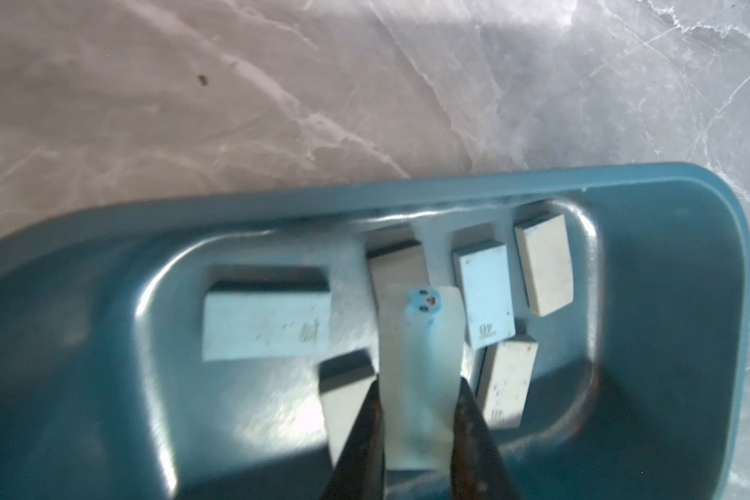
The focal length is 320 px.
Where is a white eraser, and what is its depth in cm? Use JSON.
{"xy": [541, 237], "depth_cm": 15.6}
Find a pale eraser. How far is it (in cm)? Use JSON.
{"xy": [507, 369], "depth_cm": 15.9}
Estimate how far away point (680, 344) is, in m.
0.148
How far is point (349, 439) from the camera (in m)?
0.071
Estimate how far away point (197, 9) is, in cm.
11.2
